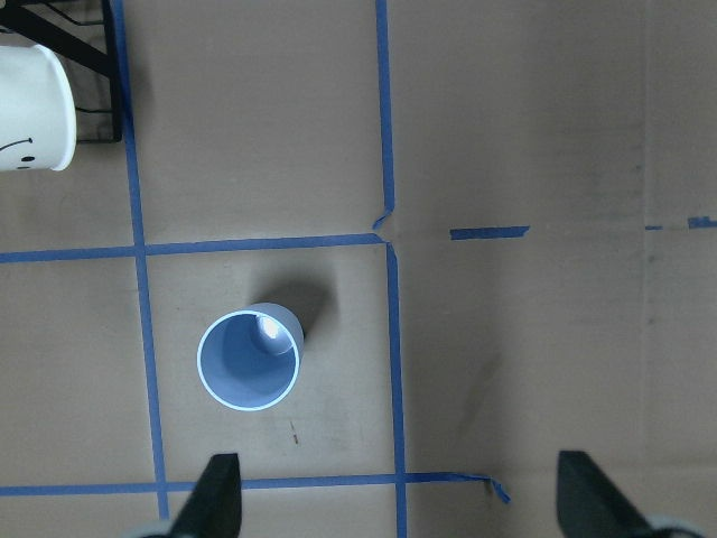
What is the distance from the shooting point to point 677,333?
0.49 meters

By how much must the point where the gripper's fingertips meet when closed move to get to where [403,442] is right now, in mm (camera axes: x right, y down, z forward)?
(28, 113, 350)

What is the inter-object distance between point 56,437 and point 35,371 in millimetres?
70

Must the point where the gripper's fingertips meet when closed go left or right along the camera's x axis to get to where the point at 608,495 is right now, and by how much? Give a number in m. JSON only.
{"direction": "right", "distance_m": 0.045}

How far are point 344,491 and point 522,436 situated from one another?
0.18m

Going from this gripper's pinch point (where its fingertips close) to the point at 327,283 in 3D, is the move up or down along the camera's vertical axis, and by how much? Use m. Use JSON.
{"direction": "up", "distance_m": 0.044}

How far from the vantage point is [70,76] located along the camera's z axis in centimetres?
47.4

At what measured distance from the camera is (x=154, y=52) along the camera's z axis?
47.3cm

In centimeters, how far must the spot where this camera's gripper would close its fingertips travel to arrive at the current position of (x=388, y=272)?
33.7

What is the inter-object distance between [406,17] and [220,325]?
1.037ft

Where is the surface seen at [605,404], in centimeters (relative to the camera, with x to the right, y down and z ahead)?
(23.5, 13.2, 50.3)

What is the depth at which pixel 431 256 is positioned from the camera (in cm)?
49.0

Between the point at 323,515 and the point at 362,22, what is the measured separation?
474mm

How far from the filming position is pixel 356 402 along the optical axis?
50.8 centimetres

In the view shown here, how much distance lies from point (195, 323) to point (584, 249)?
37.7 cm

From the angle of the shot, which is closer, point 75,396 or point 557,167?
point 557,167

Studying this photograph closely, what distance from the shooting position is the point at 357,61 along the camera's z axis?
0.47 m

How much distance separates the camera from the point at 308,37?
1.541 feet

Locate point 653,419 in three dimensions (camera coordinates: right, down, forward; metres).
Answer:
(0.283, 0.148, 0.504)

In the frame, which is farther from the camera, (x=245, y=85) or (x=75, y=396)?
(x=75, y=396)

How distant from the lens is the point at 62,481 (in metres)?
0.52

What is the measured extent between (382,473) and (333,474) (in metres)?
0.05

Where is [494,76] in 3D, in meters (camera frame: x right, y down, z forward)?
(0.119, -0.174, 0.471)

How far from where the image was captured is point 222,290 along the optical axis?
0.50 meters
